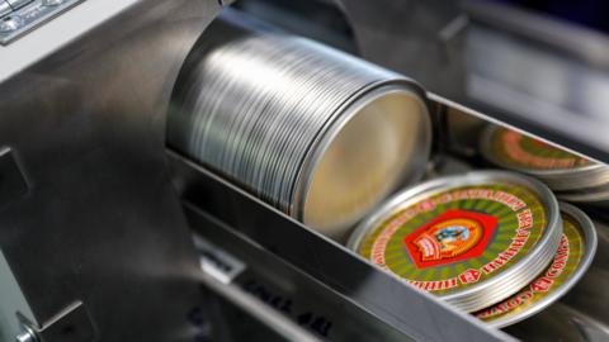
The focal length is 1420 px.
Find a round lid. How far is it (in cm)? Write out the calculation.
Location: (466, 234)
Edge pixels: (349, 245), (560, 227)
Size in the image = √((560 - 349)² + (245 - 227)²) = 212 px
Actual size ≈ 10.0 cm
Depth = focal length · actual size / size in the image = 1420 · 10.0 / 212 = 67.0 cm
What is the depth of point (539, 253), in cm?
63.4
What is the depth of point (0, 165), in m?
0.635
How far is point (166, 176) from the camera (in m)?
0.708
